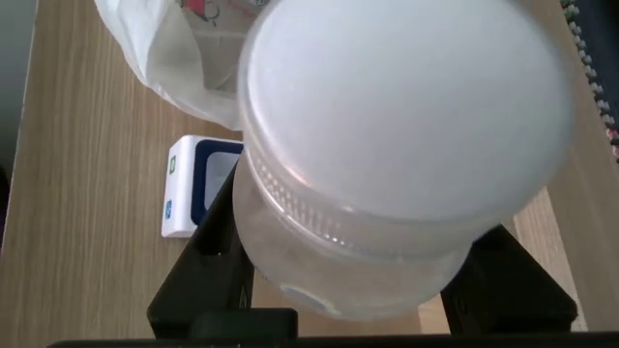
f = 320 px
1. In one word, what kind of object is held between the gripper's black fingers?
Bottle
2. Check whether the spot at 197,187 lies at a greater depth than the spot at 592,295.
Yes
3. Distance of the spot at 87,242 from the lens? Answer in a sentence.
The spot at 87,242 sits about 286 millimeters away.
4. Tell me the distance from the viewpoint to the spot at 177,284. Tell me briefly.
Depth: 71 millimeters.
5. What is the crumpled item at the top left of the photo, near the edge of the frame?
A white plastic bag
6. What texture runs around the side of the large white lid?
A band of fine vertical ridges runs around its lower edge.
